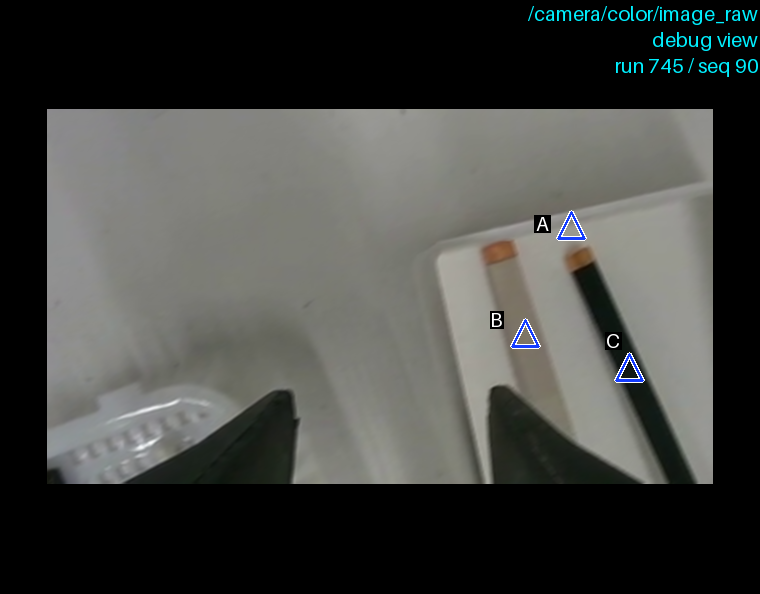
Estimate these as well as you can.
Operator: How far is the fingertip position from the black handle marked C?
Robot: About 0.118 m.
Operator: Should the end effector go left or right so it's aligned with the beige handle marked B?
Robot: Right.
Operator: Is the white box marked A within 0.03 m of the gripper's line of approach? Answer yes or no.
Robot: No.
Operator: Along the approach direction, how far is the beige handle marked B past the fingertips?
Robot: About 0.066 m.
